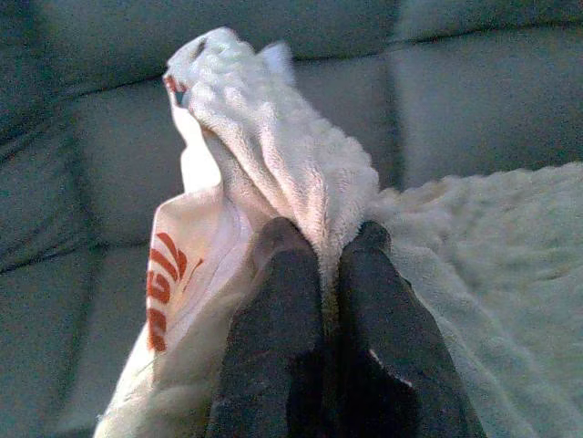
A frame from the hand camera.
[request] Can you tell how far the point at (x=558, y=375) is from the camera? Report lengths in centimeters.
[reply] 8.7 cm.
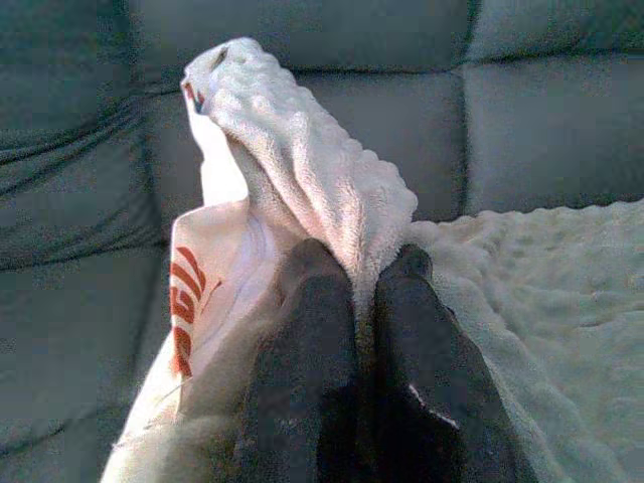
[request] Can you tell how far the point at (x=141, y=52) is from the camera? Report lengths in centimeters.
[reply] 58.1 cm.
